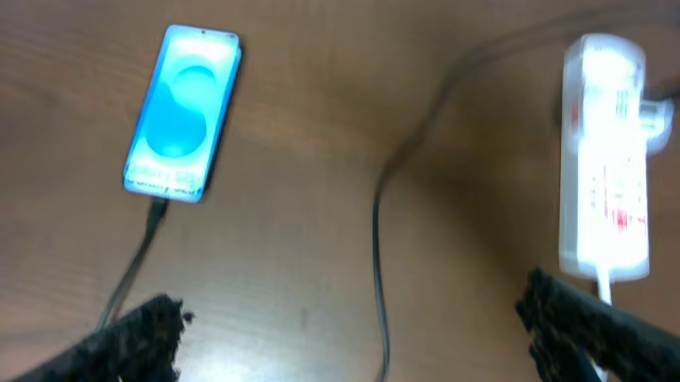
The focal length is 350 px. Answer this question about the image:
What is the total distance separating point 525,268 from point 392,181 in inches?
5.45

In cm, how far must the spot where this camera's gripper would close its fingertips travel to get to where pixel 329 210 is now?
21.3

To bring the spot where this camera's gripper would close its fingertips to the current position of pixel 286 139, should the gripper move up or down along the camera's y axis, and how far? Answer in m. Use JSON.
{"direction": "up", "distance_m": 0.081}

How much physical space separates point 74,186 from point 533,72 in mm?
445

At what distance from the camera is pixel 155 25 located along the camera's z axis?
1.106 ft

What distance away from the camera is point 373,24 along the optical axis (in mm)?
343

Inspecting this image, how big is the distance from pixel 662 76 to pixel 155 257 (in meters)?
0.510

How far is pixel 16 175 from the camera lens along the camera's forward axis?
308 millimetres

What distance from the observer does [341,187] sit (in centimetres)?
31.1

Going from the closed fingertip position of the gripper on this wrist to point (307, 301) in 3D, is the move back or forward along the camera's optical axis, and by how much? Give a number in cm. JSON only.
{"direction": "forward", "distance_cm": 19.6}

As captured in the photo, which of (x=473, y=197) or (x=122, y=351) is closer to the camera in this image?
(x=122, y=351)

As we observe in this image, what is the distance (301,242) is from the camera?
30.1cm

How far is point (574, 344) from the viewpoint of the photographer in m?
0.074

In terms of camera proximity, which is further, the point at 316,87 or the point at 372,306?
the point at 316,87

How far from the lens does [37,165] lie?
0.310m

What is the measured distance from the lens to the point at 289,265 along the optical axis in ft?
0.974

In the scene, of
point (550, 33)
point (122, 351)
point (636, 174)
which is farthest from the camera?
point (550, 33)

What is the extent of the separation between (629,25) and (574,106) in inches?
5.92

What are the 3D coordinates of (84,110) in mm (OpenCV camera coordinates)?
(-237, -74, 320)

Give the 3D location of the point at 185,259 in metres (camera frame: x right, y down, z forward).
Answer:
(-0.130, 0.060, 0.296)

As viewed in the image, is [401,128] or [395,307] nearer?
[395,307]

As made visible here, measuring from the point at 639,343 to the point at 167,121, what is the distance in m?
0.330

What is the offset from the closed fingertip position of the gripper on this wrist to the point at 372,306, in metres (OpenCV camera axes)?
(0.030, 0.064, 0.197)

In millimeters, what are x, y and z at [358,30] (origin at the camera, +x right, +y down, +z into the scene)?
(22, -159, 342)

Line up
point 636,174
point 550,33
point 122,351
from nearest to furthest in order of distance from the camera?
point 122,351 → point 636,174 → point 550,33

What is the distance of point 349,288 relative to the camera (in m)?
0.294
